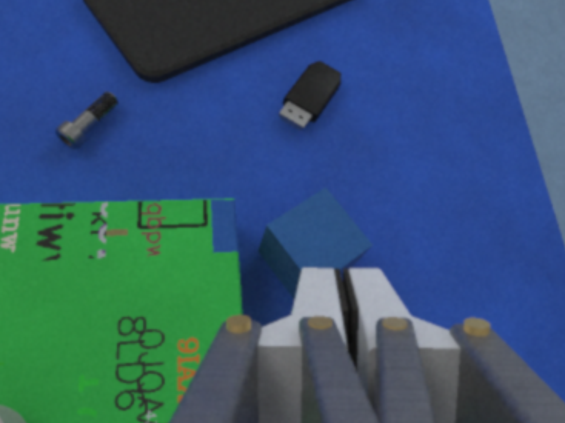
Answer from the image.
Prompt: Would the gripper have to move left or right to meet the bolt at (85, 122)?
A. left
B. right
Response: A. left

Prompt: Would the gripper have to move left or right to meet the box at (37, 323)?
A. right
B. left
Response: B. left

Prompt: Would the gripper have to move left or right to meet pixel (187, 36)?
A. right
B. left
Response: B. left

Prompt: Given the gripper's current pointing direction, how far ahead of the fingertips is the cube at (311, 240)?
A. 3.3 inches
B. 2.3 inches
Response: B. 2.3 inches

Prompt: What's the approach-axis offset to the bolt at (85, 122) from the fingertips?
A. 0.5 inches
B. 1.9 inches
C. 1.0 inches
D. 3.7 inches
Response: D. 3.7 inches

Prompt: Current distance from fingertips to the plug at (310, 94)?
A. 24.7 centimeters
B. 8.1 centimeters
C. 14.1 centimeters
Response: C. 14.1 centimeters

